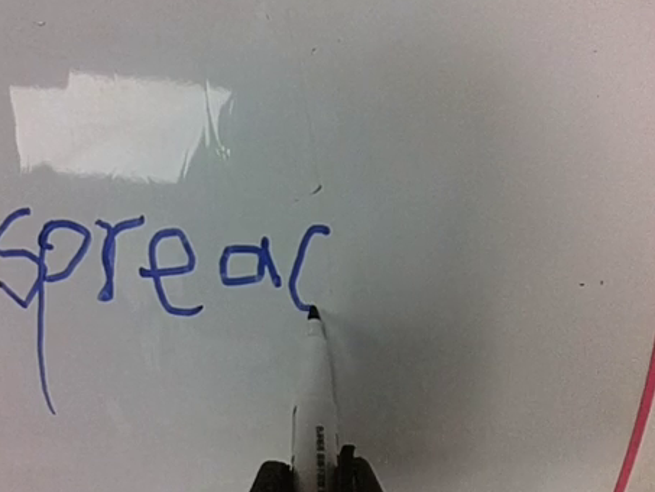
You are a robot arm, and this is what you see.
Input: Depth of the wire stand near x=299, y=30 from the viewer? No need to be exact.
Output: No wire stand in view, so I can't say.
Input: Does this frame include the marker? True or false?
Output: true
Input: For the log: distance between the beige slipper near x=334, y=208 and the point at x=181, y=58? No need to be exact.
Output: I can't see the beige slipper here.
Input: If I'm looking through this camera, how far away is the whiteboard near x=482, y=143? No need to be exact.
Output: About 13 cm.
